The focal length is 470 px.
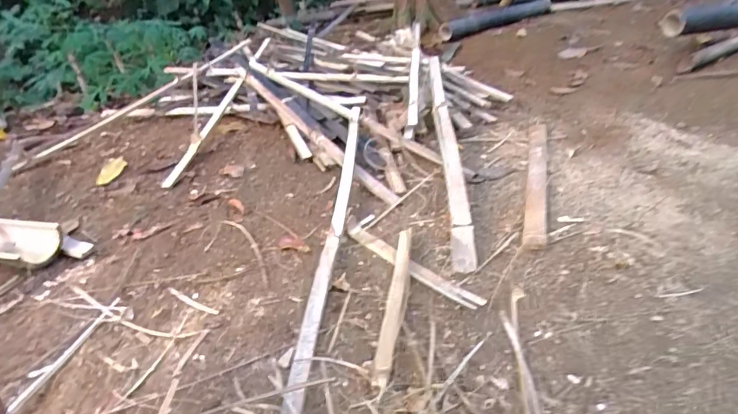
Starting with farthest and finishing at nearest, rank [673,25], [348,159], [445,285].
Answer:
[673,25], [348,159], [445,285]

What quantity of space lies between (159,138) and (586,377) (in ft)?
4.330

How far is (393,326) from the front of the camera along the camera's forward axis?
720 millimetres

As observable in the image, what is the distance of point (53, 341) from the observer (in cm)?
75.7

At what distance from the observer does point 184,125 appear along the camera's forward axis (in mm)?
1483

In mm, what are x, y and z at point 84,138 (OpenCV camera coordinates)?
(-901, -218, 1487)

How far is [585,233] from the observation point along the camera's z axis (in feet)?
2.868

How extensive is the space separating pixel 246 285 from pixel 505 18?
1912mm

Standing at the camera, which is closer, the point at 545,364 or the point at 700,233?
the point at 545,364

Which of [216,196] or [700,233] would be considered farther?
[216,196]

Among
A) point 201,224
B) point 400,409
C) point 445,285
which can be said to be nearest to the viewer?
point 400,409

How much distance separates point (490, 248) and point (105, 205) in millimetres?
888

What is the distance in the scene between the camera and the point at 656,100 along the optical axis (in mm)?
1333

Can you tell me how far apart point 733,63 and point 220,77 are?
5.655ft

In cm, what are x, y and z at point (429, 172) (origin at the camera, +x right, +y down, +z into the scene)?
(14.4, -8.2, 110.8)

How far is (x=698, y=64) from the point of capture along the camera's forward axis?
146.7cm

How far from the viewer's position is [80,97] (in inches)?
76.20

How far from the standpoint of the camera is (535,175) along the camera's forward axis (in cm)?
104.5

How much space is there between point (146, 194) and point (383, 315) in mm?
722

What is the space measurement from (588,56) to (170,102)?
153.4cm

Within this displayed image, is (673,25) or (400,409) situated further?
(673,25)

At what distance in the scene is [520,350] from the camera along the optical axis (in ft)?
2.210

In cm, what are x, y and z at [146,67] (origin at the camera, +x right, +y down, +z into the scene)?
(-98.0, -61.7, 205.8)
